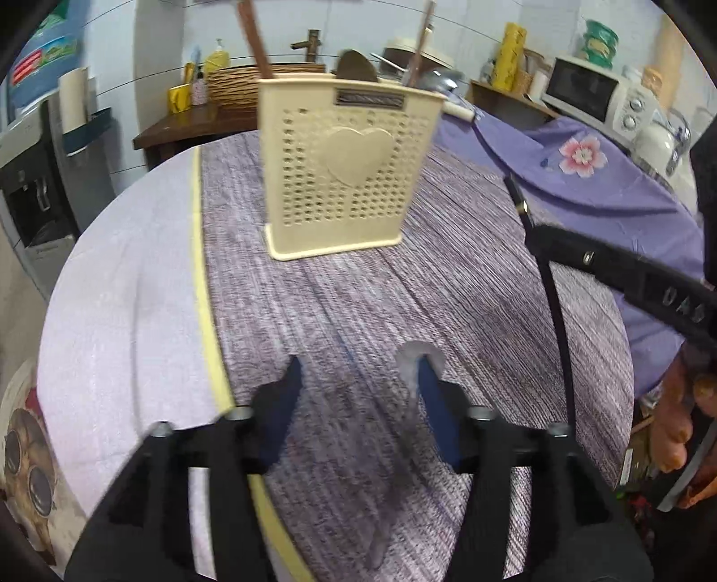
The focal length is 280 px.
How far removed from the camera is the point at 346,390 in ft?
0.561

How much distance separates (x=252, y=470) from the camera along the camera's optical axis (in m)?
0.059

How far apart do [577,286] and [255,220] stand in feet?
1.351

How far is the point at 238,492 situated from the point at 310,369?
0.133 meters

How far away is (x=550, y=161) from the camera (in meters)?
0.616

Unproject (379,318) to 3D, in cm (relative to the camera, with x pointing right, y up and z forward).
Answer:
(1.7, -2.3, 21.4)

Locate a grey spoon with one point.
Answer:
(410,363)

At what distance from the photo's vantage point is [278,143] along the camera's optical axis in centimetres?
16.1

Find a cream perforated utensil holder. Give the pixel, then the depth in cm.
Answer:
(347, 179), 20.2 cm

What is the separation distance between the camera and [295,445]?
0.465 feet

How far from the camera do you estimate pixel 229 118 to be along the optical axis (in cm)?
58.7

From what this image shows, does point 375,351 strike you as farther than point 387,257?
No

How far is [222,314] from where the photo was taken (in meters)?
0.194

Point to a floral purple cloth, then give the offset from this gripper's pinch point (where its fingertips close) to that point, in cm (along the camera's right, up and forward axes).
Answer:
(578,170), offset (62.7, 37.2, 41.2)

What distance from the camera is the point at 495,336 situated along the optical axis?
0.215 m

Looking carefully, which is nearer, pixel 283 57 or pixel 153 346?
pixel 153 346

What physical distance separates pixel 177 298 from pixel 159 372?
6.8cm

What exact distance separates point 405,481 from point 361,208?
0.687 ft

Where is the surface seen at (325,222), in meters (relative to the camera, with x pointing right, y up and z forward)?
(-0.028, 0.057, 0.230)

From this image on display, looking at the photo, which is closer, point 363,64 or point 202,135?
point 363,64
